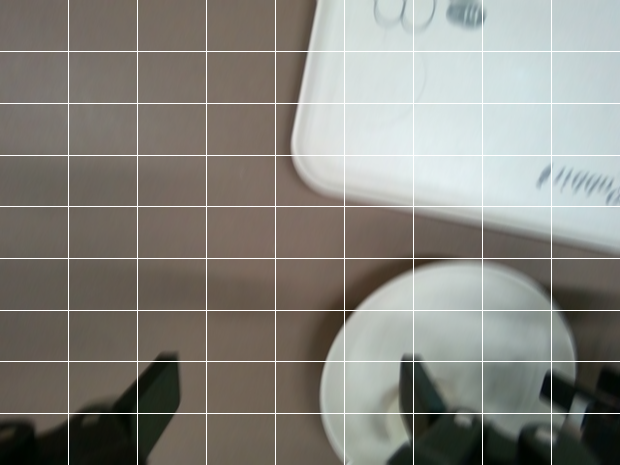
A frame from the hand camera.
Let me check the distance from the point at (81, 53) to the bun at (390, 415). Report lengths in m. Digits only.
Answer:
0.350
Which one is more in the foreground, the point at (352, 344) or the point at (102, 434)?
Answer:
point at (102, 434)
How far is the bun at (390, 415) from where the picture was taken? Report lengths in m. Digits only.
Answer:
0.305
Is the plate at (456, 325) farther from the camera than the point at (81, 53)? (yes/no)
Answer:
Yes
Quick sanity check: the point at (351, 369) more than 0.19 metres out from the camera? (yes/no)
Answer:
Yes
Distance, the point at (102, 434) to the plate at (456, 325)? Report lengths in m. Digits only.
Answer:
0.261
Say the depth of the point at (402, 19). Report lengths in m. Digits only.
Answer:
0.255
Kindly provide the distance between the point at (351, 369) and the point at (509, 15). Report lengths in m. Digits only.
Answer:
0.283
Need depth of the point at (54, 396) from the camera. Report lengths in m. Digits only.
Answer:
0.290
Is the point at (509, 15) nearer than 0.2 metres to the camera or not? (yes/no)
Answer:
No
